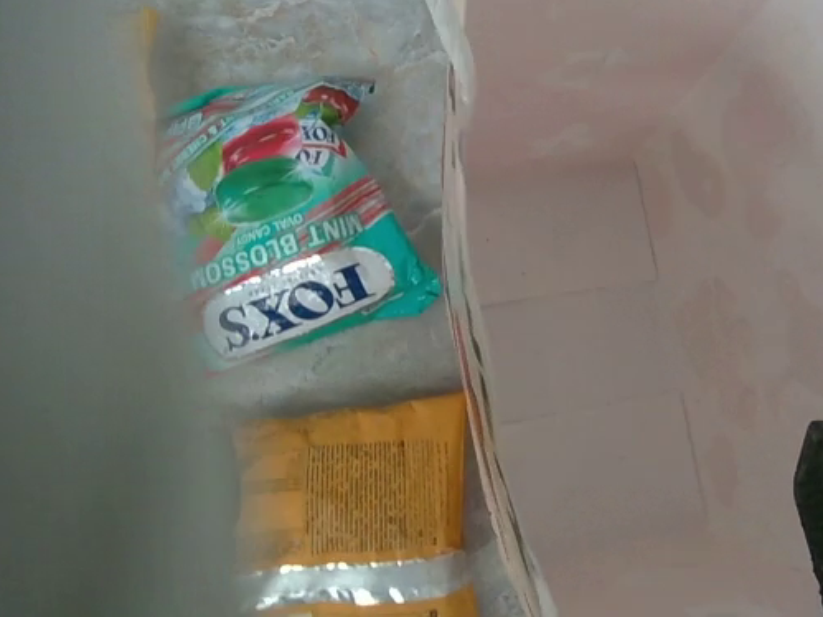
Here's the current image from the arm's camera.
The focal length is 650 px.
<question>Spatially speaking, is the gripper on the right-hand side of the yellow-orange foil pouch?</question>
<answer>Yes.</answer>
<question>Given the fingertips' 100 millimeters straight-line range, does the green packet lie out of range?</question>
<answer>Yes.</answer>
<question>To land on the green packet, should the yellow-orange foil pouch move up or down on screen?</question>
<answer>Up.</answer>
